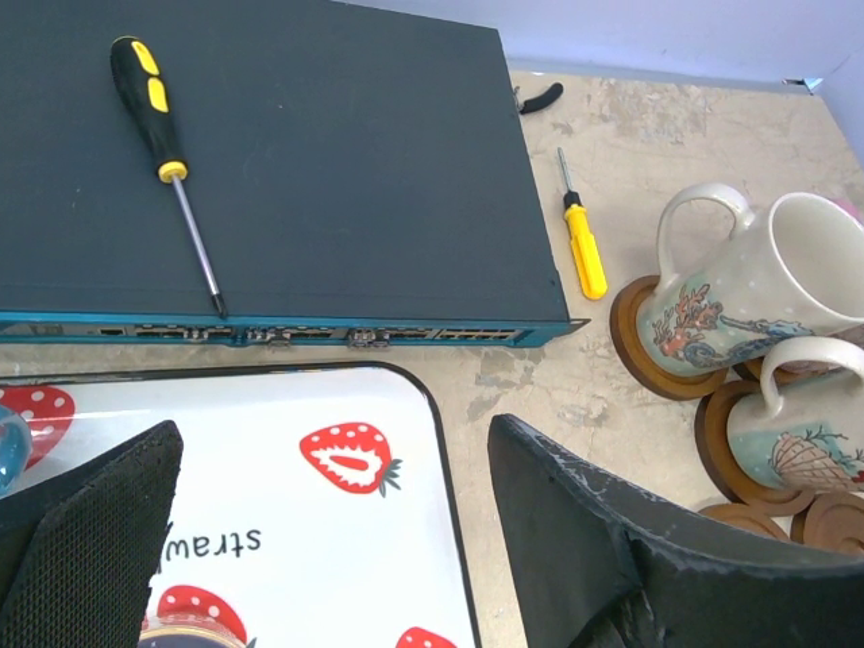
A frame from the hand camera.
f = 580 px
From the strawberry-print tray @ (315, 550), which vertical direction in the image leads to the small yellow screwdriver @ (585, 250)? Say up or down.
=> up
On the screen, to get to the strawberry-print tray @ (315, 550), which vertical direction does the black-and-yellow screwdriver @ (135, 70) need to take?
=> down
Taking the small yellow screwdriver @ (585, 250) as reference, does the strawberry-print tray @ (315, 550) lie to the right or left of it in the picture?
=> left
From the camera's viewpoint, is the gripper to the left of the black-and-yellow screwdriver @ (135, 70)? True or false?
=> false
